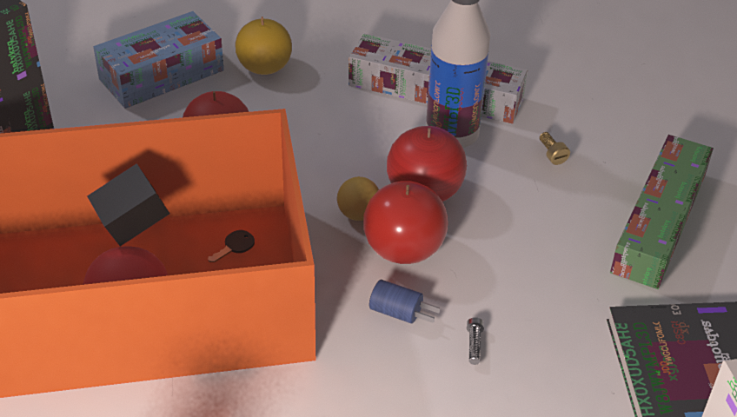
- Can you tell how far the key at pixel [235, 244] is from the camera?
(a) 49.1cm
(b) 10.4cm
(c) 106.8cm
(d) 22.5cm
- (c) 106.8cm
- Can you tell how far the plug at pixel [400, 302] is from the camera?
(a) 61.8cm
(b) 99.6cm
- (b) 99.6cm
- Can you tell how far the box at pixel [661, 212] is from the camera?
(a) 306.1cm
(b) 518.7cm
(c) 106.6cm
(d) 180.7cm
- (c) 106.6cm
- Can you tell how far pixel [287, 125] is from the camera?
(a) 220.2cm
(b) 101.9cm
- (b) 101.9cm
- Can you tell how far pixel [484, 84] is from the camera?
(a) 33.2cm
(b) 17.8cm
(c) 61.9cm
(d) 115.3cm
- (d) 115.3cm
- Can you tell how far the bolt at pixel [474, 339] is from the camera?
(a) 98.3cm
(b) 210.1cm
- (a) 98.3cm
- So how far away from us is pixel [79, 314] in this picture?
(a) 88.9cm
(b) 169.1cm
(c) 321.7cm
(d) 612.1cm
- (a) 88.9cm
